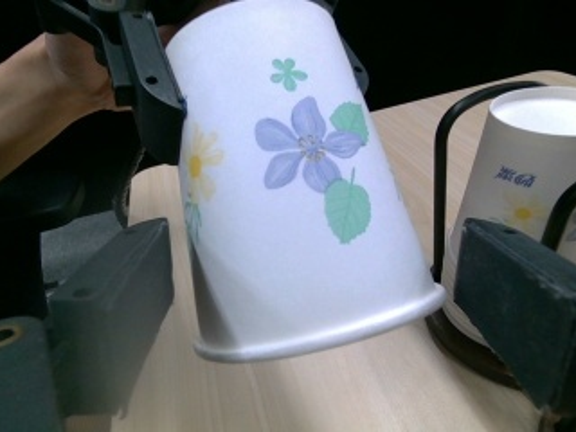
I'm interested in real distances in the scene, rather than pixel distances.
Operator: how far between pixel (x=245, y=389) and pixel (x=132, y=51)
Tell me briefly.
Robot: They're about 19.0 centimetres apart.
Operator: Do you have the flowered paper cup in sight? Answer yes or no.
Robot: Yes.
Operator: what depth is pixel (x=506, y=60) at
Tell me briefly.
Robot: I'd estimate 97.1 centimetres.
